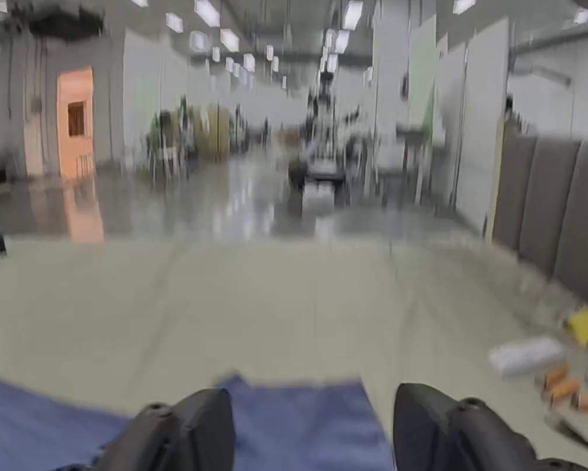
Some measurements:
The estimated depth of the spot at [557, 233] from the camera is 62.6 cm.
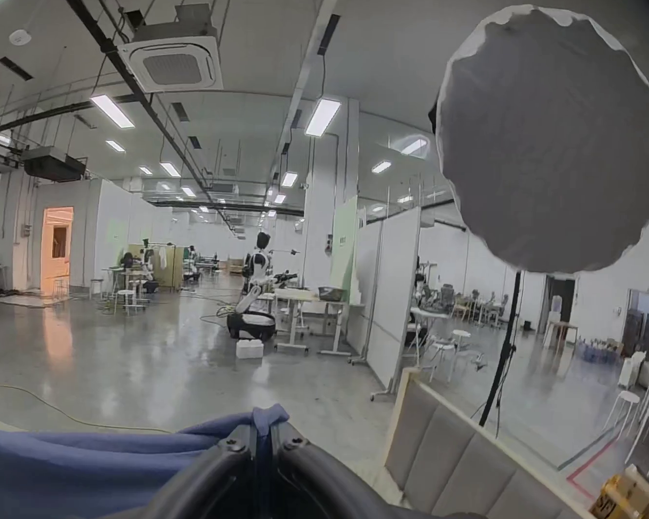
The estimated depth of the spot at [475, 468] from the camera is 47.9 cm.
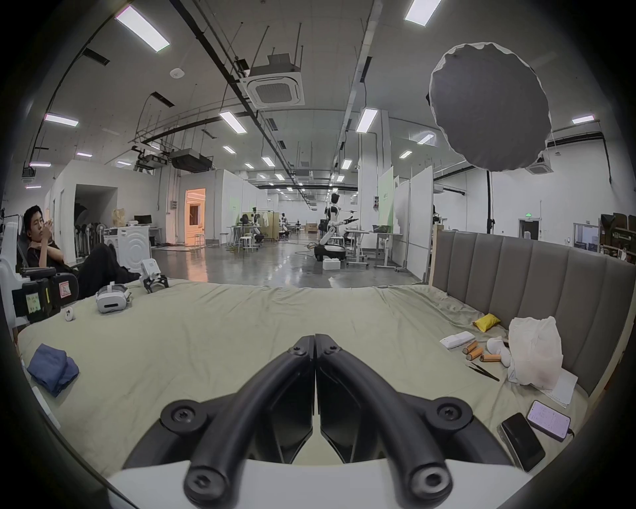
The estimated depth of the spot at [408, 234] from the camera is 322.8 cm.
